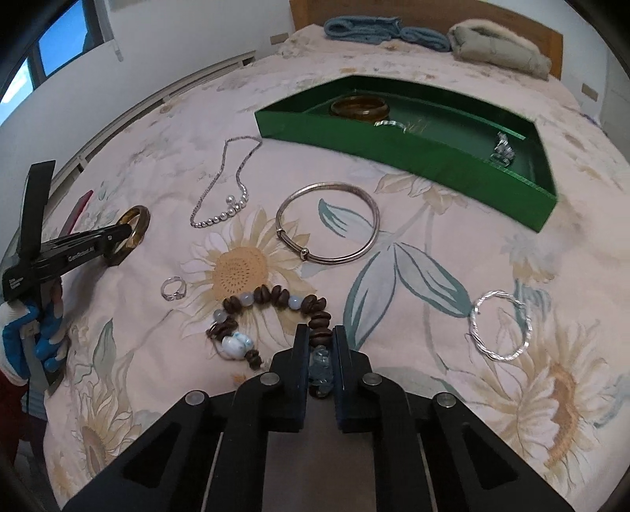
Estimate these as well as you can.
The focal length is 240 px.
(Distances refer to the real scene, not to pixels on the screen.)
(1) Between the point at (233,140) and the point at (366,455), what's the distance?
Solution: 33.1 centimetres
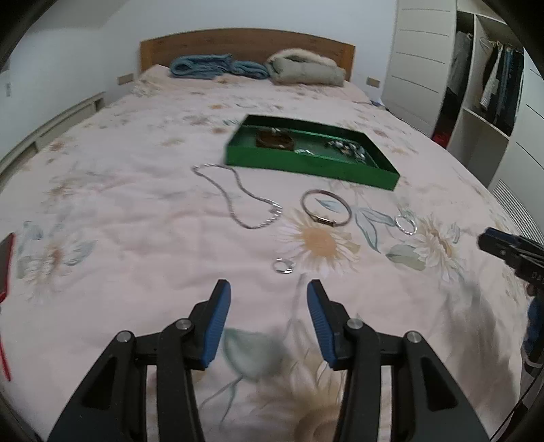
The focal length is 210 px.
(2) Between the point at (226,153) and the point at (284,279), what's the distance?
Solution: 21.8 centimetres
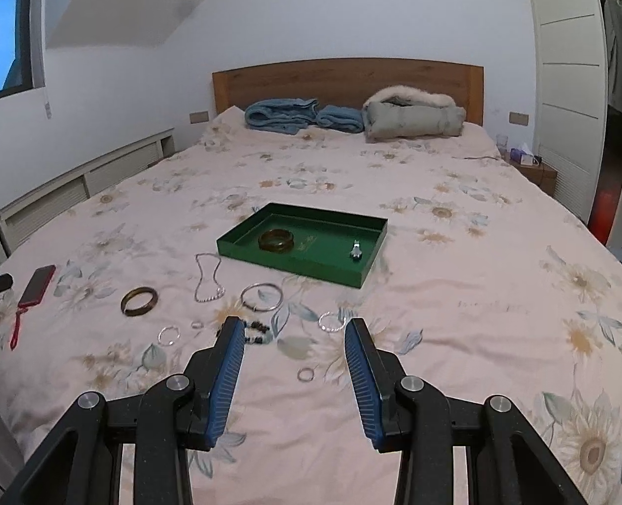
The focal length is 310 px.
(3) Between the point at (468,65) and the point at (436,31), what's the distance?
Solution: 30.2 centimetres
